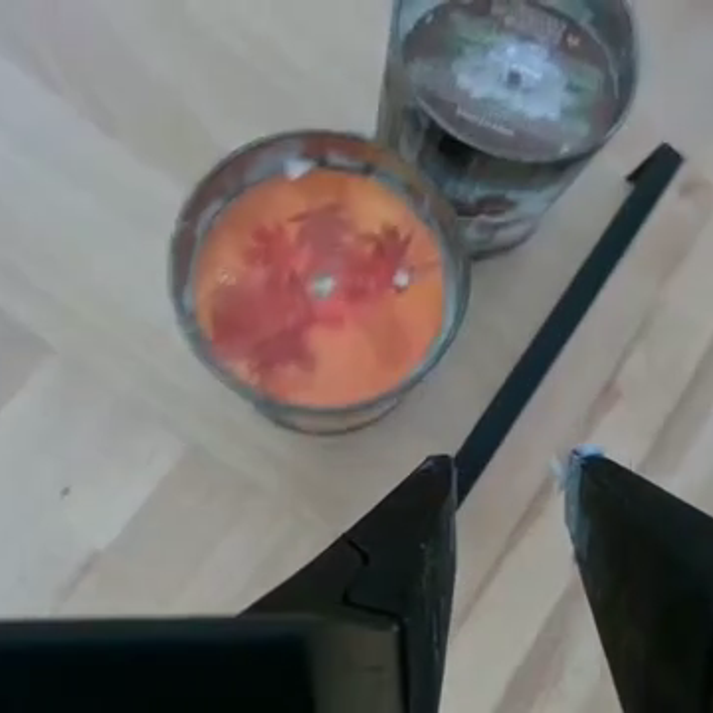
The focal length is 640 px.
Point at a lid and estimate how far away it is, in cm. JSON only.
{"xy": [319, 266], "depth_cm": 18.3}
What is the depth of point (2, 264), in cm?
23.0
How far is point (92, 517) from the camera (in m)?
0.35
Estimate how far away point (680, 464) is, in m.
0.42
